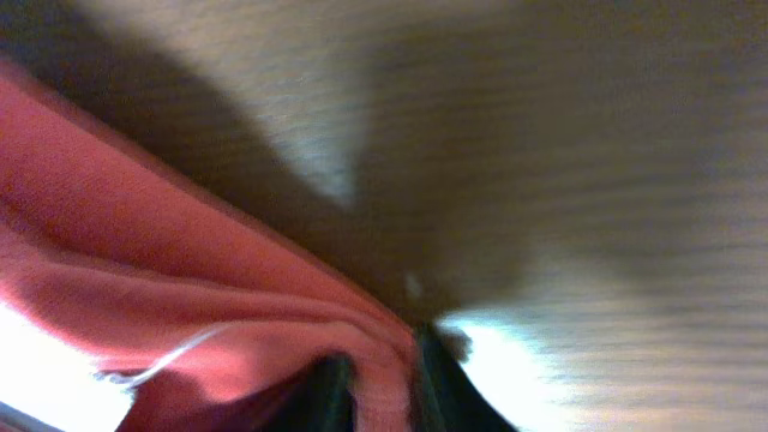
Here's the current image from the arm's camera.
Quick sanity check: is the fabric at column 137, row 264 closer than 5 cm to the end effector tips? No
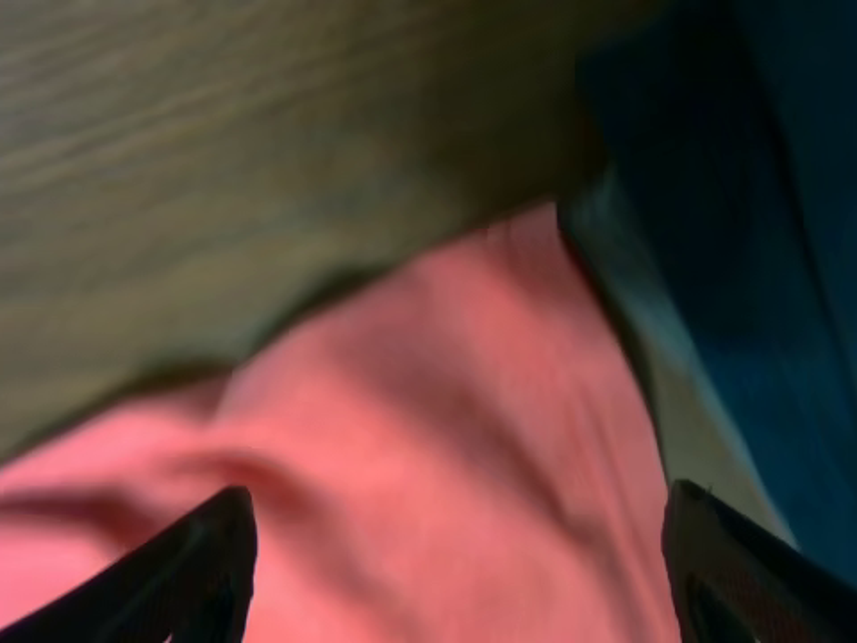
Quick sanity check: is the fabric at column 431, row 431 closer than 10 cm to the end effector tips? Yes
